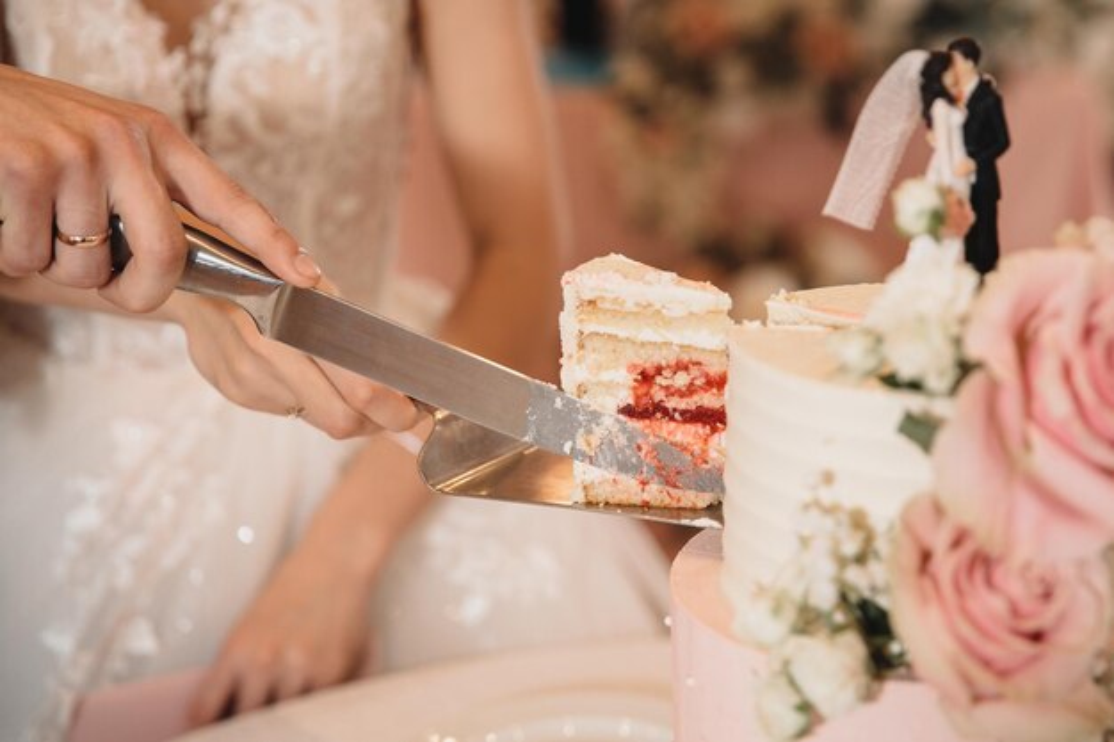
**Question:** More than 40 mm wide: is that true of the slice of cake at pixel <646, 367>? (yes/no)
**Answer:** Yes

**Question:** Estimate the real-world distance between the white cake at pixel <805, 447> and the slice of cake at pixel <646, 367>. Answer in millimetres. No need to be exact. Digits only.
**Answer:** 146

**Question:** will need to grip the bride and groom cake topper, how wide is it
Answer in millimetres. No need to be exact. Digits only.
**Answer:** 62

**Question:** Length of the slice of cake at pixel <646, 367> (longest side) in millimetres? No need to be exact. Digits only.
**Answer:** 111

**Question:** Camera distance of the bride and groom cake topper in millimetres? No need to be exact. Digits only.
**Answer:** 818

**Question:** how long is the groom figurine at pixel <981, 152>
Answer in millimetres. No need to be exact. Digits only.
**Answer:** 90

